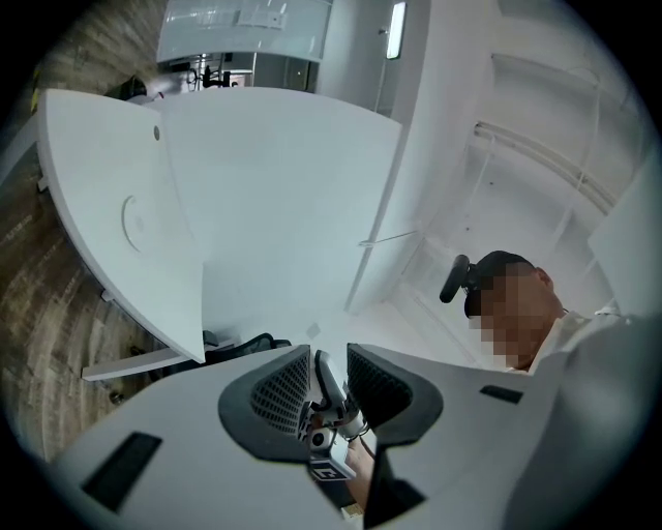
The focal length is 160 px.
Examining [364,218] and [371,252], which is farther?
[371,252]

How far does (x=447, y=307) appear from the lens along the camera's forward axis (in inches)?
77.09

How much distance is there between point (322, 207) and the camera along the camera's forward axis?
102.6 centimetres

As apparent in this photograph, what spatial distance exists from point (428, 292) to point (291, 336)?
214.9cm

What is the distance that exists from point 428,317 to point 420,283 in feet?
1.886

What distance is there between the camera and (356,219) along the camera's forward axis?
1267 mm

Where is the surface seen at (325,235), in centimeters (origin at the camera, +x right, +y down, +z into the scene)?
(-4.7, -22.9, 120.3)

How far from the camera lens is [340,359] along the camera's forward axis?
1.974 m

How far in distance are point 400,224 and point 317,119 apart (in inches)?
50.10

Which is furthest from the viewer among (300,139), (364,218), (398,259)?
(398,259)

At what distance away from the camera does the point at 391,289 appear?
2.627m

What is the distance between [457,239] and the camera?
5.705 ft

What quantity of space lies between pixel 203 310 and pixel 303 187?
1.173 meters

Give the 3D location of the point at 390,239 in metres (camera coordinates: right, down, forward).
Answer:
(0.642, -0.273, 1.623)

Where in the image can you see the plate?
(130,223)

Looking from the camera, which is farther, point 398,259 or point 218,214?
point 398,259

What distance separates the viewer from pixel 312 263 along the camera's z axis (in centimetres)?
133.2

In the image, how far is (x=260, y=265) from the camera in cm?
106.0
